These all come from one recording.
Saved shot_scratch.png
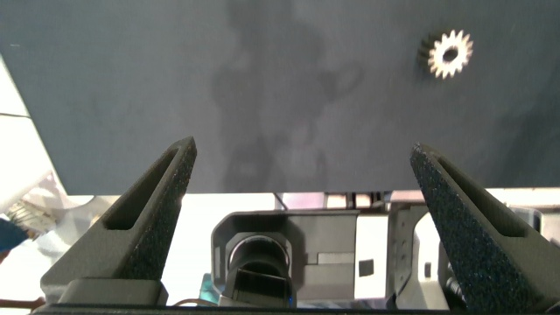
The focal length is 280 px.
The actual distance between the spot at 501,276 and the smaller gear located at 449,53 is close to 27cm.
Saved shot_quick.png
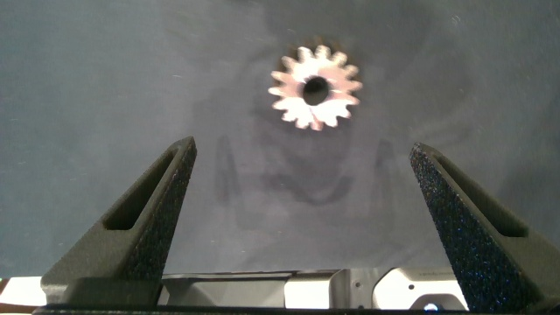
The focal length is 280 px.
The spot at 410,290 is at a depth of 34cm.
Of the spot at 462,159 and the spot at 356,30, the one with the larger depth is the spot at 462,159.
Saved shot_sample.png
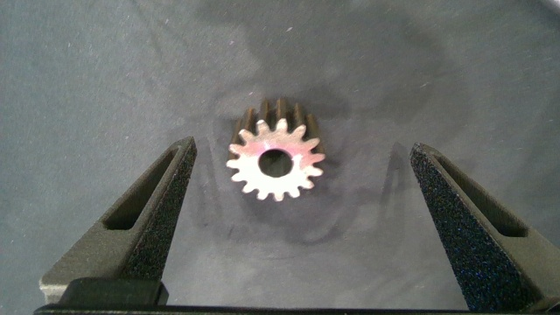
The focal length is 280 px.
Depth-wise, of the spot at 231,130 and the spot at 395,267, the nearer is the spot at 231,130.
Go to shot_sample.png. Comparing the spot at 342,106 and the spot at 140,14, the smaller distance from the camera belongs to the spot at 140,14.
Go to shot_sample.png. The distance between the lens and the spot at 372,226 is 18cm.
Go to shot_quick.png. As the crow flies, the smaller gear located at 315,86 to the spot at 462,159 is 12cm.
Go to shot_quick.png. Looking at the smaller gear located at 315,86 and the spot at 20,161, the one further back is the spot at 20,161.
